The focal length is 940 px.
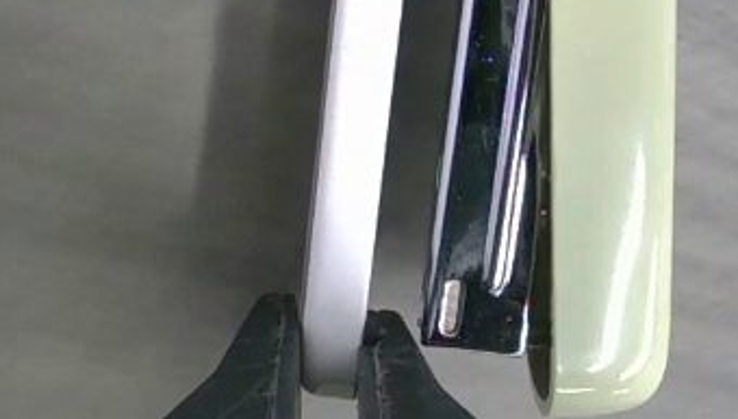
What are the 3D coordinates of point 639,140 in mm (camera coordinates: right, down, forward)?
(36, -9, 125)

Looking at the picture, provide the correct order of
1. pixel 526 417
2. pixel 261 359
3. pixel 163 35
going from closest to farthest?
pixel 261 359 → pixel 163 35 → pixel 526 417

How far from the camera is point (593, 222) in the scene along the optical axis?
0.127m

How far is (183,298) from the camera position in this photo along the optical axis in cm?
14.7

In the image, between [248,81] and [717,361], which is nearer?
[248,81]

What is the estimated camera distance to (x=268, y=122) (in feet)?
0.479

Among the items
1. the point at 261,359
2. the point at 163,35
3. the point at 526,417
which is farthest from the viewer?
the point at 526,417

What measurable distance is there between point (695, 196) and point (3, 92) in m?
0.130

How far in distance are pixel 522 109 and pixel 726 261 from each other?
0.293 feet

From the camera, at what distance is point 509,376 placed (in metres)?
0.176

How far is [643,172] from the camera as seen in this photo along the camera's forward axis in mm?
126

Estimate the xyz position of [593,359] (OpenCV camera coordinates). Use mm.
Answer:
(31, 21, 130)

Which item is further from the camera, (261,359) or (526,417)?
(526,417)

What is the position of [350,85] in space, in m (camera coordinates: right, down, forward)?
(-0.002, -0.016, 0.121)

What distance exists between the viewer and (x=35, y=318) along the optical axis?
0.452ft

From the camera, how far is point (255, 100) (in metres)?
0.144

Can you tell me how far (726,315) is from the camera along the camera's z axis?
0.198 meters

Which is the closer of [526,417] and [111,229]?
[111,229]

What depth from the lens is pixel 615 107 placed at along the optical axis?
12.4 centimetres

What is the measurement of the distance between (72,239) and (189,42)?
0.111ft

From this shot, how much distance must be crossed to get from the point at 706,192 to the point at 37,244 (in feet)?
0.416

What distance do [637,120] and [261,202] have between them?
59 millimetres

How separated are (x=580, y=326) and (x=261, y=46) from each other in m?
0.062
